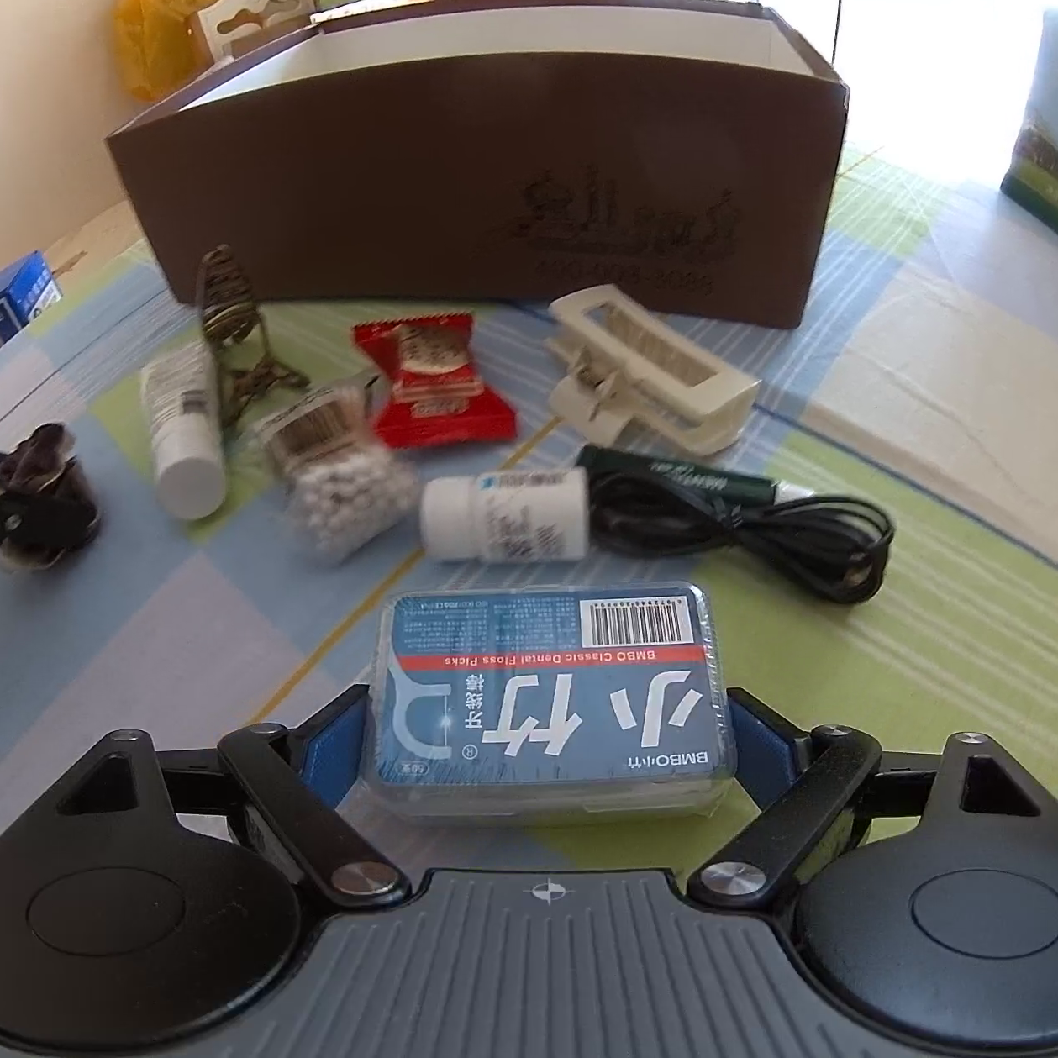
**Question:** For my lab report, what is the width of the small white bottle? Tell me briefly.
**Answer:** Around 2.7 centimetres, I'd say.

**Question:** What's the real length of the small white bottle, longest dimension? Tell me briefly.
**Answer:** It's about 5.1 centimetres long.

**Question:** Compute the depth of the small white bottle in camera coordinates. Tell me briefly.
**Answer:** About 17.8 centimetres.

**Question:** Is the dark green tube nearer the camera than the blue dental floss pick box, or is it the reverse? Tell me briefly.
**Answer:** It looks like the blue dental floss pick box is nearer.

